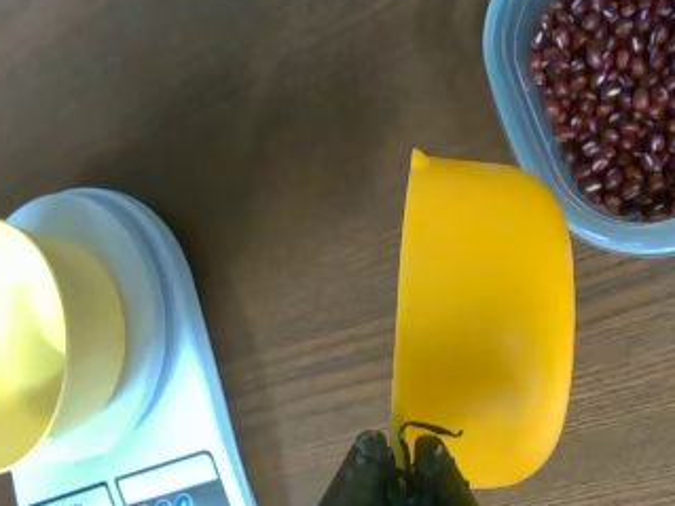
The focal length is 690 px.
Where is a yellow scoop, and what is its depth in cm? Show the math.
Pixel: (485, 267)
Endpoints: (399, 315), (572, 326)
Size in pixels = √((572 − 399)² + (326 − 315)²) = 173 px
Real size ≈ 2.7 cm
Distance from the camera = focal length × real size / size in pixels = 690 × 2.7 / 173 = 10.8 cm
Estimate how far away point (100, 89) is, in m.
0.42
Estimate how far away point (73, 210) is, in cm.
36.6
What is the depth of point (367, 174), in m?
0.34
